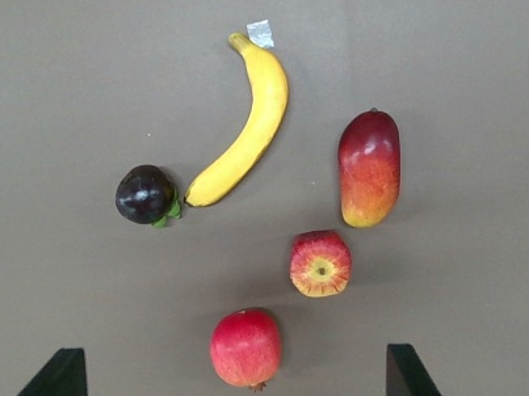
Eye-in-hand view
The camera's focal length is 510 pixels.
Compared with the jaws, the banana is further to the left in the image.
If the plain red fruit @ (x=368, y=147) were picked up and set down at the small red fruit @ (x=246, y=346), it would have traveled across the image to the left.
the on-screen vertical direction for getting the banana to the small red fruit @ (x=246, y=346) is down
